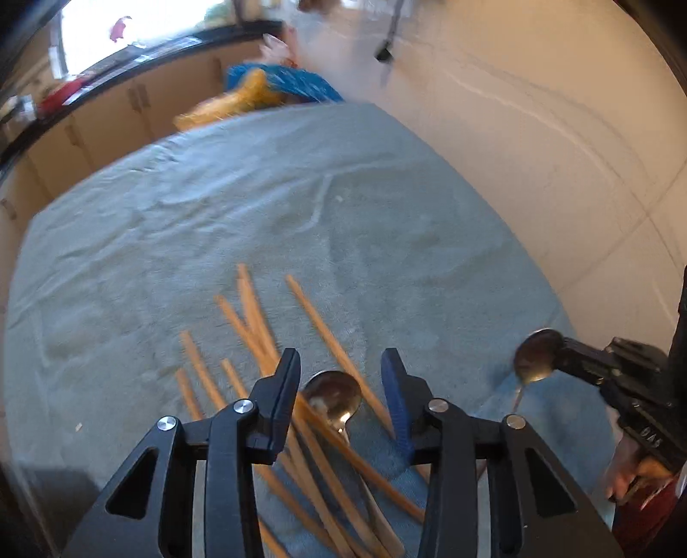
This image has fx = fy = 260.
> Distance between the chopsticks at pixel (257, 326) and the spot at pixel (137, 146) please
[A] 91.1 centimeters
[B] 138.9 centimeters
B
> How far away from the viewer does the chopsticks at pixel (257, 326) sit?
[A] 59.3 centimeters
[B] 18.7 centimeters
[C] 33.3 centimeters
B
> I need to know: is the spot at pixel (137, 146) over 38 centimeters from the camera?
[A] Yes
[B] No
A
> The spot at pixel (150, 133) vs the spot at pixel (465, 365), which is nearer the lens?
[A] the spot at pixel (465, 365)
[B] the spot at pixel (150, 133)
A
